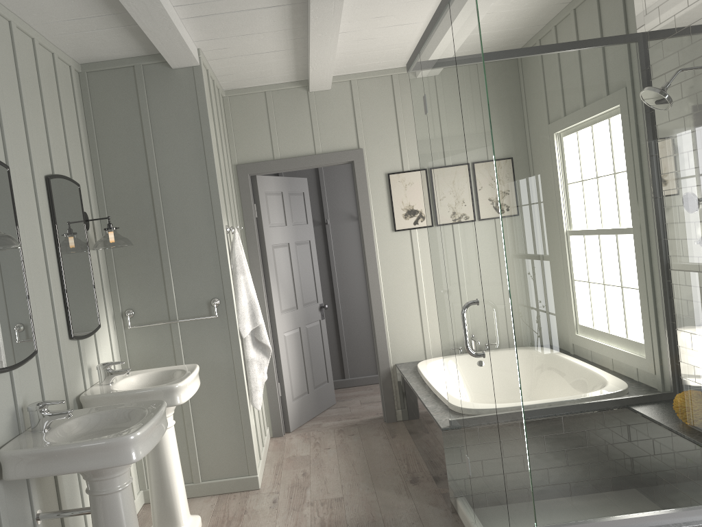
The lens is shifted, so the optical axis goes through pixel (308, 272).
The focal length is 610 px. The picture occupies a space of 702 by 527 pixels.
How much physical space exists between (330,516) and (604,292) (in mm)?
2083

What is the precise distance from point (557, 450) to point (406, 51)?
3.20m

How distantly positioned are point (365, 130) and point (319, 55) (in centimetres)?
103

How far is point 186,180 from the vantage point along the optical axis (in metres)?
3.78

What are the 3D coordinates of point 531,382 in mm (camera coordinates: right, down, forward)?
(723, 355, 1964)

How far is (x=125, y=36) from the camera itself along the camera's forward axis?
3365mm

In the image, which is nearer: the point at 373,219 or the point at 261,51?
the point at 261,51

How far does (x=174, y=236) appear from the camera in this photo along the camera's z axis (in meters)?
3.79

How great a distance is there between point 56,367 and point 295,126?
2705 millimetres

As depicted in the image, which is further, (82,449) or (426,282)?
(426,282)

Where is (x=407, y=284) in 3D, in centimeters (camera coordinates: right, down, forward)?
(79, 9, 483)

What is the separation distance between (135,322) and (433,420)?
1.91 meters

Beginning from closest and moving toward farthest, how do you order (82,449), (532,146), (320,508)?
(532,146) → (82,449) → (320,508)

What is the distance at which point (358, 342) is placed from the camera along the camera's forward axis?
618cm

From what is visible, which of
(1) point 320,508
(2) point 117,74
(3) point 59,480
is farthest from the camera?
(2) point 117,74

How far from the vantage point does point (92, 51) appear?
3540mm

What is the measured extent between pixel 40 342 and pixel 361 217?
2723mm

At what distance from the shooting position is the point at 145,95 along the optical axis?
3.74 meters

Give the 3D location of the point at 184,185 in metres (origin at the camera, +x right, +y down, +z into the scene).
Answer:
(-0.77, -0.54, 3.78)

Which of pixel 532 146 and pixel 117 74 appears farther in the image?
pixel 117 74

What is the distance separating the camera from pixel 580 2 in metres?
1.90

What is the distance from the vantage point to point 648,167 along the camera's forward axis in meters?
1.93

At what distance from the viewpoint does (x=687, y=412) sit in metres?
1.97
